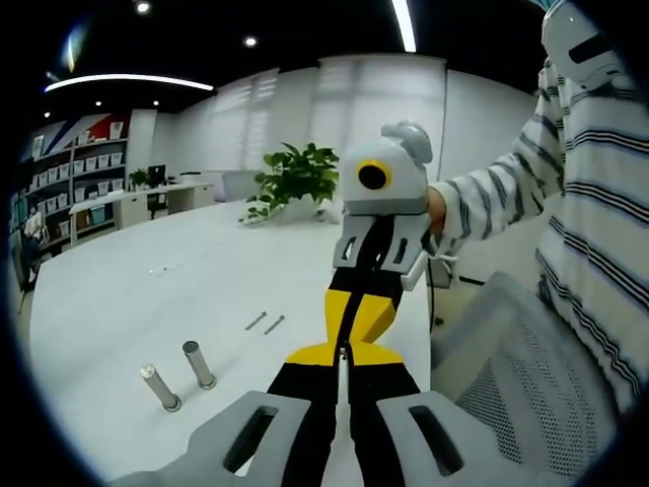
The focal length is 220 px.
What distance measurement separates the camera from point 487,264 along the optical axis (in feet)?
6.924

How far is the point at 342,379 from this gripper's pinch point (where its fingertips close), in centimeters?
16.1

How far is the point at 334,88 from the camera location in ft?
7.459

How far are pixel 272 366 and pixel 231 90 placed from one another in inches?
175.39

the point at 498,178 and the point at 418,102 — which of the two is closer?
the point at 498,178

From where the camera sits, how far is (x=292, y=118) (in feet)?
8.471

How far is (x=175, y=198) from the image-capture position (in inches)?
108.78

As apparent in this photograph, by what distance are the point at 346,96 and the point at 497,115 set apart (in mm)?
1912

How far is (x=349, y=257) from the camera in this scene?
0.583 feet

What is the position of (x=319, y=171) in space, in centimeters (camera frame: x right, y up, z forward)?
(-8.2, 33.1, 88.9)

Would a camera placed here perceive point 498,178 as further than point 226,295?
No

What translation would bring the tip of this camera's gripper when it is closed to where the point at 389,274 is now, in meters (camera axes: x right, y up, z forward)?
(0.034, 0.040, 0.039)

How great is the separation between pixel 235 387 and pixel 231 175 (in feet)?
4.854

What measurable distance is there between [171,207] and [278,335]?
3.909 meters

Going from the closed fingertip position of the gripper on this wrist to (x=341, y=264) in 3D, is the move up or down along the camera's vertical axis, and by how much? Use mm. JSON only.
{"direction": "up", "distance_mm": 46}

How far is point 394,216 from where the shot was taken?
0.188 metres

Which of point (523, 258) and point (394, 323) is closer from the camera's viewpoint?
point (394, 323)

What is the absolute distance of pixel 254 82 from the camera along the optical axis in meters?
2.631

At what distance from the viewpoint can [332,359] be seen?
0.090 metres

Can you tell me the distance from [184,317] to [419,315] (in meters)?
0.432

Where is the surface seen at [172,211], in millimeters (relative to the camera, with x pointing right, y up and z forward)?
(-2884, 643, 2875)

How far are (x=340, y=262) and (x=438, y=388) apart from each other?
10.85 inches

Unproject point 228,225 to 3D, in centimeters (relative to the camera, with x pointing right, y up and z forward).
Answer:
(-44.6, 9.2, 78.7)

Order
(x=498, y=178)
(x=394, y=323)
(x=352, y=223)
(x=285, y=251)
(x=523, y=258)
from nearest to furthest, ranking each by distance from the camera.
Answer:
1. (x=352, y=223)
2. (x=498, y=178)
3. (x=394, y=323)
4. (x=285, y=251)
5. (x=523, y=258)

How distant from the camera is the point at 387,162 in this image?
15.3 cm

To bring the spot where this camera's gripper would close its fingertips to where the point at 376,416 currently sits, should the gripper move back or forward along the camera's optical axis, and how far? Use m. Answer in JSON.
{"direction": "back", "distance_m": 0.066}

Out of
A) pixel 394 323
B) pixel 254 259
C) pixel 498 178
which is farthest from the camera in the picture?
pixel 254 259
